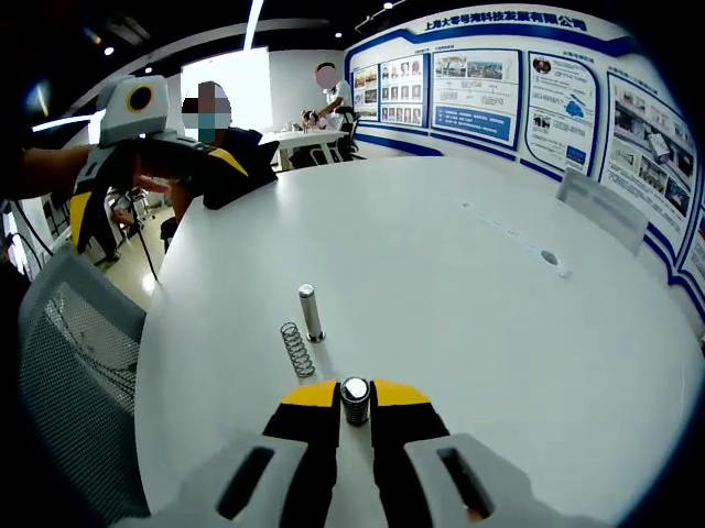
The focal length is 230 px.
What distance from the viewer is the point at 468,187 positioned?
1.826ft

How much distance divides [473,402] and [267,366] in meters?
0.171

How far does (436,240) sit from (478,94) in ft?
7.823

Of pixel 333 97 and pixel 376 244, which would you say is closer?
pixel 376 244

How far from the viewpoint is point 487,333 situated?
0.196m

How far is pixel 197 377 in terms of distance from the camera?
15.7 cm

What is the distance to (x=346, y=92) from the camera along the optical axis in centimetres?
203.5

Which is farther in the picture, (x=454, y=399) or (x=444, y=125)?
(x=444, y=125)

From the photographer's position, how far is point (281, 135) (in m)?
2.229

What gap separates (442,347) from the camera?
18.9cm

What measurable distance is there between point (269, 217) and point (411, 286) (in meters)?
0.296

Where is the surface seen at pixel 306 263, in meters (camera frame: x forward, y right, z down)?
(0.290, -0.063, -0.011)

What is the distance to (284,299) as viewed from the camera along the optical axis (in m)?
0.239

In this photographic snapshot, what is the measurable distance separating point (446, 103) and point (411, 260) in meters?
2.696

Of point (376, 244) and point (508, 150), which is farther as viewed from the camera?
point (508, 150)

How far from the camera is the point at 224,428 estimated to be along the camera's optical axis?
0.414ft

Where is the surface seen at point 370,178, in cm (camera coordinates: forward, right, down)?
(58.0, 3.7, -24.7)
